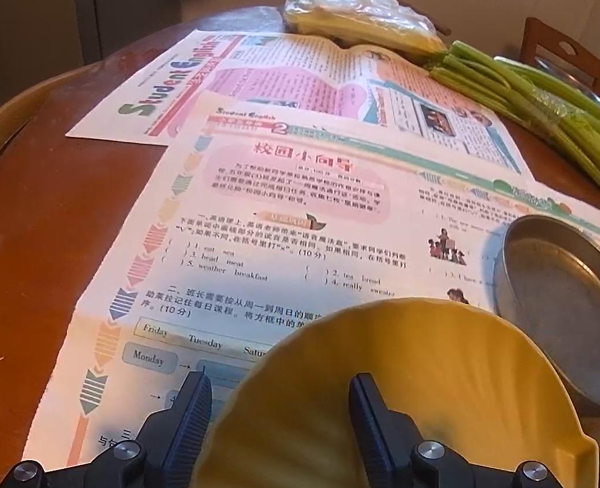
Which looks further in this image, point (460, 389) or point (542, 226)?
point (542, 226)

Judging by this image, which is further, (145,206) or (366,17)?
(366,17)

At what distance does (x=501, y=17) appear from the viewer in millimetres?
988

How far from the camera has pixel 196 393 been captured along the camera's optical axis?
0.097 meters

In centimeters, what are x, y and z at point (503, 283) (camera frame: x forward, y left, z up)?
(16.1, -10.4, -1.7)

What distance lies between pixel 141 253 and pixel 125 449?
10.5 cm

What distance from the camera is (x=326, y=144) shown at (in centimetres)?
23.4

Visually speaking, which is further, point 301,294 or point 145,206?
point 145,206

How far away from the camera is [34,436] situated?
0.095 metres

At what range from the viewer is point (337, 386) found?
0.115 m

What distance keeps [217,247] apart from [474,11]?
1.380 meters

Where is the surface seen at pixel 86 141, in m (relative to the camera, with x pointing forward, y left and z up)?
(0.213, 0.147, 0.077)

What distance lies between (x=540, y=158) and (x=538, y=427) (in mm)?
310

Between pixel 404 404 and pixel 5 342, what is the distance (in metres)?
0.174

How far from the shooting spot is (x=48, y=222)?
16.4 cm

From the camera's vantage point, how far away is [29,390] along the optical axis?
4.18 inches

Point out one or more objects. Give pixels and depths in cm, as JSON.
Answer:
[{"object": "plastic bag", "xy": [361, 17], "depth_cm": 37.1}, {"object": "round wooden table", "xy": [18, 269], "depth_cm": 14.2}, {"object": "yellow shell-shaped bowl", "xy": [407, 385], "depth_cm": 12.4}]

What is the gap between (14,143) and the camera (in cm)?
21.0
